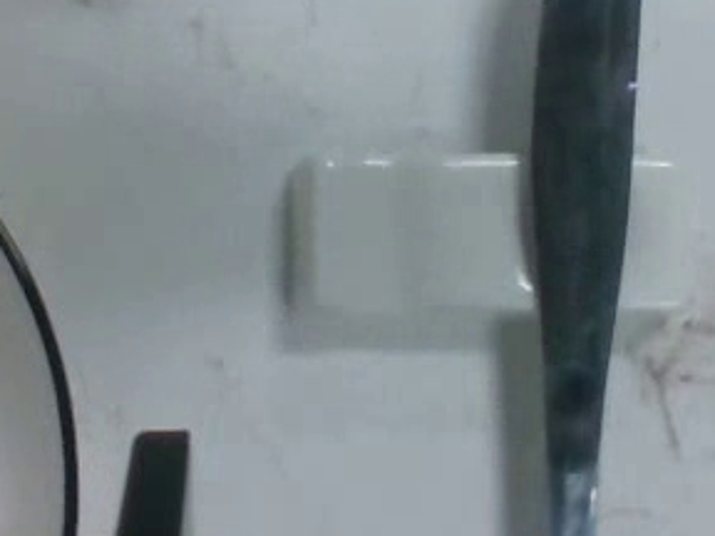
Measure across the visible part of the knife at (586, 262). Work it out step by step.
Real size ≈ 1.7 cm
Edges: (529, 259), (624, 264)
Apparent size = √((624 - 529)² + (264 - 259)²) = 95 px
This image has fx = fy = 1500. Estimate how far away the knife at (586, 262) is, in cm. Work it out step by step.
Depth = focal length · real size / apparent size = 1500 · 1.7 / 95 = 26.8 cm
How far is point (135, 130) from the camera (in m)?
0.286
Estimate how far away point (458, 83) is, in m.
0.291
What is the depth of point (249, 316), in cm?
28.2
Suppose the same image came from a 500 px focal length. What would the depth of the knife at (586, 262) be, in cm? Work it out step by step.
Depth = focal length · real size / apparent size = 500 · 1.7 / 95 = 8.9 cm
